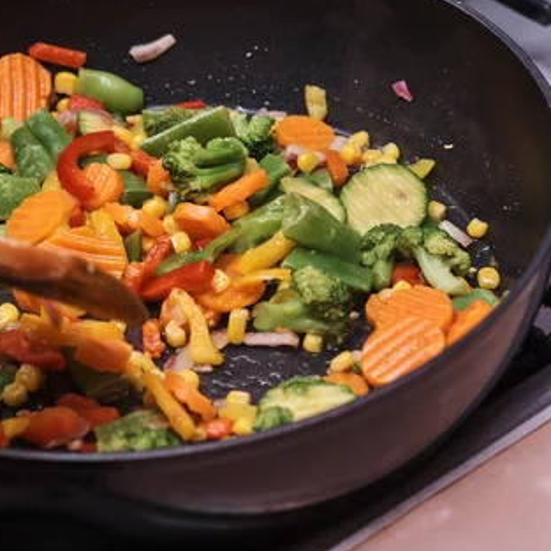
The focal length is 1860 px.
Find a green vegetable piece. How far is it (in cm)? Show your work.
Location: (300, 402)
Endpoints: (254, 419), (349, 389)
Span in the image = √((349 - 254)² + (419 - 389)²) = 100 px
True span ≈ 3.4 cm
Distance from the camera = focal length × true span / span in the image = 1860 × 3.4 / 100 = 63.2 cm
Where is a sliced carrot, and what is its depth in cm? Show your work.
Location: (411, 307)
Endpoints: (365, 307), (451, 305)
Span in the image = √((451 - 365)² + (307 - 305)²) = 86 px
True span ≈ 3.1 cm
Distance from the camera = focal length × true span / span in the image = 1860 × 3.1 / 86 = 67.0 cm
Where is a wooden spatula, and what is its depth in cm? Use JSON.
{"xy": [20, 266], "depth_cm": 55.5}
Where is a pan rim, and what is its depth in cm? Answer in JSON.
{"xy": [279, 432], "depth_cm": 53.1}
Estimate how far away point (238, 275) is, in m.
0.71
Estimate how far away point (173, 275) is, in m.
0.70
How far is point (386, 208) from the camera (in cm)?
72.7
